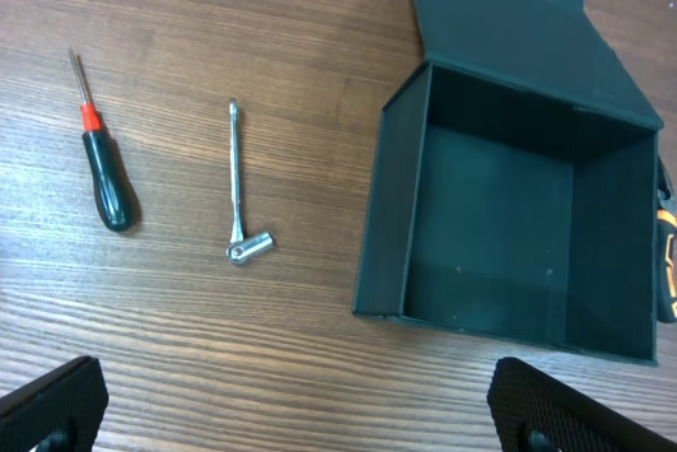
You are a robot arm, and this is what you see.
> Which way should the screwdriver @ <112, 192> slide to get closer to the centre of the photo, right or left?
right
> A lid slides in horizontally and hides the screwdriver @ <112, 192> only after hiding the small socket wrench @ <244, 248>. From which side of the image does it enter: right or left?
right
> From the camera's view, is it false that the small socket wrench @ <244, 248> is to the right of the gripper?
yes
